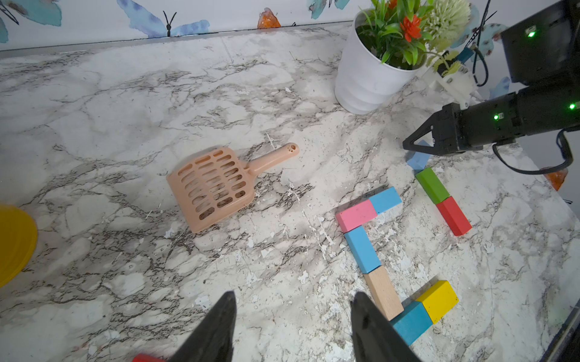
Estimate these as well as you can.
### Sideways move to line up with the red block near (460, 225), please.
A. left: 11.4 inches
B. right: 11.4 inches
B.

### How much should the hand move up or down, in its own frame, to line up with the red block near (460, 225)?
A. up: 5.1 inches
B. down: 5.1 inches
B.

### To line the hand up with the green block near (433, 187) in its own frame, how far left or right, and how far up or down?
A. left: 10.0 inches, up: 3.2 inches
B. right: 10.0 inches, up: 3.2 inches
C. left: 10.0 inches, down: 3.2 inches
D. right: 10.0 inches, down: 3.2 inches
D.

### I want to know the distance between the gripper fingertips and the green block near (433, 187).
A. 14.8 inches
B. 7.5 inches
A.

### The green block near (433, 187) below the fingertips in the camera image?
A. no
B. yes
A.

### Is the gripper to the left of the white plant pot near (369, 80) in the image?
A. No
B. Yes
B.

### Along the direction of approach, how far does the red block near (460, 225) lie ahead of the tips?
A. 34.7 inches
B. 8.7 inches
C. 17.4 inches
B.

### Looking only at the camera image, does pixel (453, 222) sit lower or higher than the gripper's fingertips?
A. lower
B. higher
B.

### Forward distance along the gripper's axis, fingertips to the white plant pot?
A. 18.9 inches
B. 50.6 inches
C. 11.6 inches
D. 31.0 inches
C.

